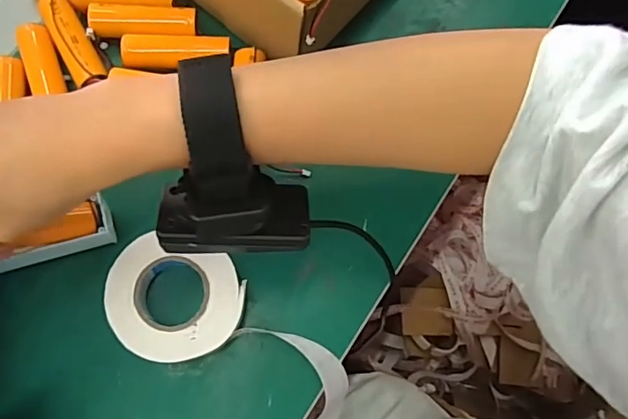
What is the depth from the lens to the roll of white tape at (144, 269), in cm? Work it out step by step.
Opposite edges: (103, 297), (245, 297)
Physical size across the line of sight: about 8.4 cm
Size in pixels = 245 - 103 = 142 px
Focal length: about 520 px
Depth = focal length * physical size / size in pixels = 520 * 8.4 / 142 = 30.8 cm
